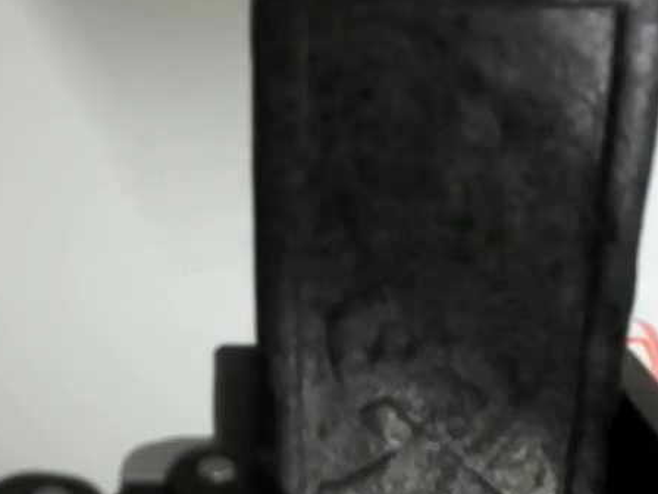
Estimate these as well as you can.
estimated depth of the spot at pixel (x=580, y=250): 143 millimeters
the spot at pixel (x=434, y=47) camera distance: 134 millimeters
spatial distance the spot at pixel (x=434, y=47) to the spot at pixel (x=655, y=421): 55 millimeters
